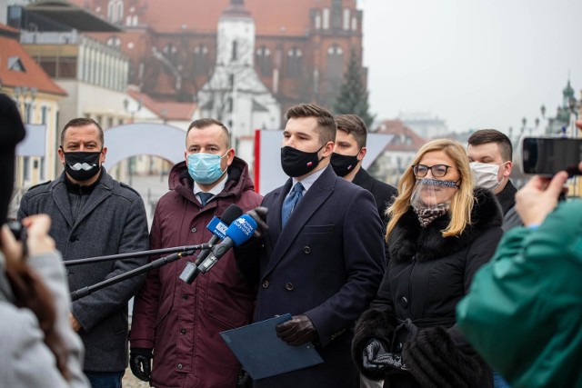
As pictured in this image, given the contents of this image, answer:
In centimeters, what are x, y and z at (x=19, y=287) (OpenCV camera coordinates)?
(-64, 22, 220)

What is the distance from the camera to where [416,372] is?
4.38m

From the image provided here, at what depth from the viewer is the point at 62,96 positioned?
70.0 metres

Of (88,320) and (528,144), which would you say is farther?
(88,320)

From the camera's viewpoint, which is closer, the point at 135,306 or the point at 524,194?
the point at 524,194

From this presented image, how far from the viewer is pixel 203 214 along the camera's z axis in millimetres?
5969

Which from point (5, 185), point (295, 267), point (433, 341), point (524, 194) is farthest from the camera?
point (295, 267)

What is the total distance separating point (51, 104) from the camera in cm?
6675

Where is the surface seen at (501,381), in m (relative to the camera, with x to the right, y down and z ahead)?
(1.25, 1.11, 5.52)

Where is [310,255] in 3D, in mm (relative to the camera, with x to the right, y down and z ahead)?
(110, 348, 5242)

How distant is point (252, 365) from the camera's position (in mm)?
5125

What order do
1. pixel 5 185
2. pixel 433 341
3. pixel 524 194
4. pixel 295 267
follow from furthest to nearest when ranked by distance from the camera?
pixel 295 267 > pixel 433 341 > pixel 524 194 > pixel 5 185

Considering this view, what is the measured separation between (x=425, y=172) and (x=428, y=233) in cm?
36

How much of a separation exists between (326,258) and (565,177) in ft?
8.43

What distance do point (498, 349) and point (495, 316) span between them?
105mm

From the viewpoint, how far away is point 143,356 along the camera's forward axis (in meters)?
5.77

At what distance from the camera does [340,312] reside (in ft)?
16.7

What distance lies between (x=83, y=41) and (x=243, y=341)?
7327cm

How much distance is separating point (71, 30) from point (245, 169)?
7236cm

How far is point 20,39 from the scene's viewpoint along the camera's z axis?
218ft

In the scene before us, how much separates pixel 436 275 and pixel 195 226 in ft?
6.17

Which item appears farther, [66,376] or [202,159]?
[202,159]

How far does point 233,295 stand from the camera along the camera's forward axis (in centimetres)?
578
